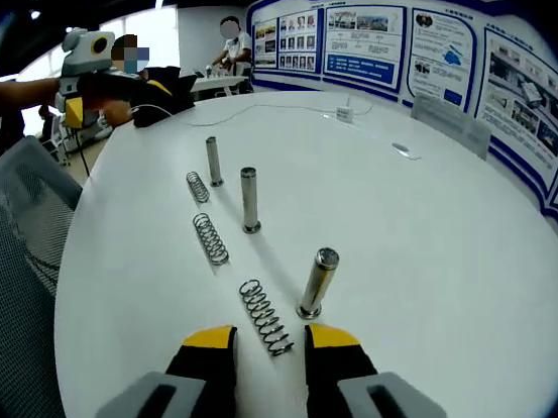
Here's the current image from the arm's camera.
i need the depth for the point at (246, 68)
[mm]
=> about 2266 mm
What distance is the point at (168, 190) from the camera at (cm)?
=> about 23.5 cm
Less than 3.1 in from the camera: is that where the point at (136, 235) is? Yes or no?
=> no
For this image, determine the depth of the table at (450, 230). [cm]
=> about 20.0 cm
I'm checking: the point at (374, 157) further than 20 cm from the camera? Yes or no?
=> yes
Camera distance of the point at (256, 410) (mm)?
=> about 76 mm
